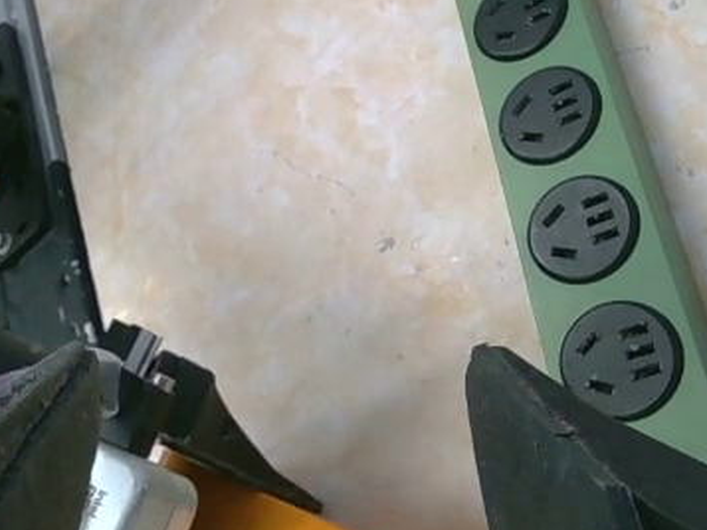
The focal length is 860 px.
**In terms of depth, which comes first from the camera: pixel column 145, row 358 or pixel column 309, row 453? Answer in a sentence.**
Of pixel column 145, row 358 and pixel column 309, row 453, the lower depth value goes to pixel column 145, row 358.

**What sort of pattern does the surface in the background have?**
It has a mottled, marble-like pattern in cream and tan.

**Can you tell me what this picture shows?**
A close view of dark gripper fingers above a pale marbled surface, with a green power strip lying on the right.

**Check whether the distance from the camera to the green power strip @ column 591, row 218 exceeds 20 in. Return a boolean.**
false

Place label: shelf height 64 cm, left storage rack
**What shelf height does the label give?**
64 cm

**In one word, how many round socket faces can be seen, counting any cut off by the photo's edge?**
Four

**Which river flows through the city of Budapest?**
The Danube

